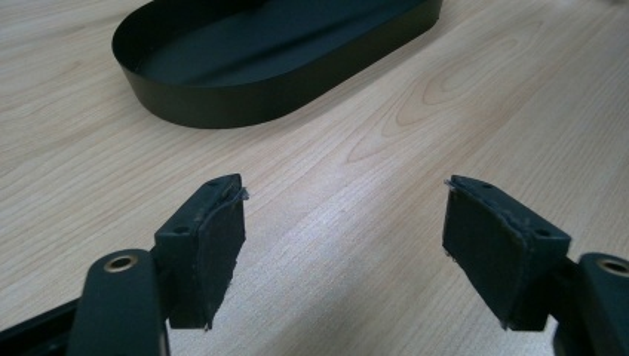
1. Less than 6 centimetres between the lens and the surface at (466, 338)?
No
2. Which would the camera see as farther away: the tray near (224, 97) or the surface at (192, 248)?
The tray near (224, 97)
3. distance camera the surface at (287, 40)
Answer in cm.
26.5 centimetres
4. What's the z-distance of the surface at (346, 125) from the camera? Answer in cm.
20.1 centimetres
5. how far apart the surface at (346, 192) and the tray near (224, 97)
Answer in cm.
8.8 centimetres
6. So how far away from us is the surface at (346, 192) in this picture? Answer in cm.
16.8 centimetres
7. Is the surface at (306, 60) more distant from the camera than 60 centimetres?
No
